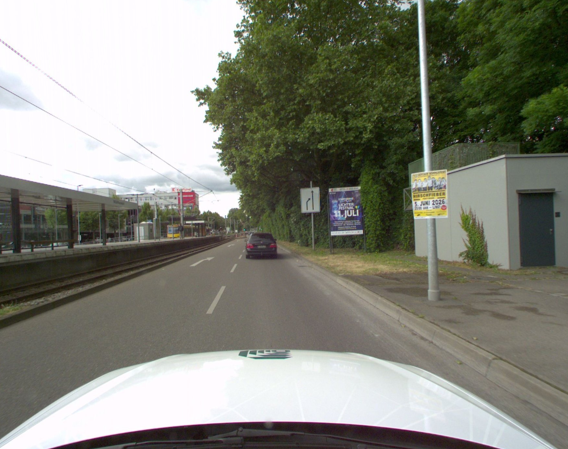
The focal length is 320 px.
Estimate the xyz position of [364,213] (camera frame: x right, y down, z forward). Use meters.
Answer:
(4.42, -0.59, 18.11)

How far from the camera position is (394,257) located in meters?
15.0

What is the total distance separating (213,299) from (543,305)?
6.02 meters

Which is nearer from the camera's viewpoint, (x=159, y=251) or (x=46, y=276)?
(x=46, y=276)

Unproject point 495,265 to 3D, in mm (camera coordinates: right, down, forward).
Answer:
(6592, 1278, 10447)

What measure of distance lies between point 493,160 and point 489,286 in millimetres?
5139

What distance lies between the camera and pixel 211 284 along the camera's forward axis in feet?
29.6

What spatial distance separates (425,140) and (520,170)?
6.10 m

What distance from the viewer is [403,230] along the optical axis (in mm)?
17240

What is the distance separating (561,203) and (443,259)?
396 centimetres

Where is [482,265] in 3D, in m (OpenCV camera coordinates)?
(6.46, 1.33, 10.90)

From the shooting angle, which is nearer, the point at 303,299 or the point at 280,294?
the point at 303,299

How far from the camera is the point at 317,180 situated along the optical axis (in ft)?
74.6

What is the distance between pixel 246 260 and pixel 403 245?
848 cm

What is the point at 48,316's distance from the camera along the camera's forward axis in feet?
18.1

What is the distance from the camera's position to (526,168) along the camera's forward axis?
10.1m

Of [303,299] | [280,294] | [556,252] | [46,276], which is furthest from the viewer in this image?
[46,276]

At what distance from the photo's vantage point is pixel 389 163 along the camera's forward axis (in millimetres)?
17740

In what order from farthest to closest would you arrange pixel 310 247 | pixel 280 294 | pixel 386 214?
pixel 310 247 → pixel 386 214 → pixel 280 294

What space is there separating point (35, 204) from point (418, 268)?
54.6 ft

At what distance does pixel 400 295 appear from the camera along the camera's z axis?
629 cm

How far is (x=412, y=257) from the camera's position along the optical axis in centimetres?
1454

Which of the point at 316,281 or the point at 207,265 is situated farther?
the point at 207,265
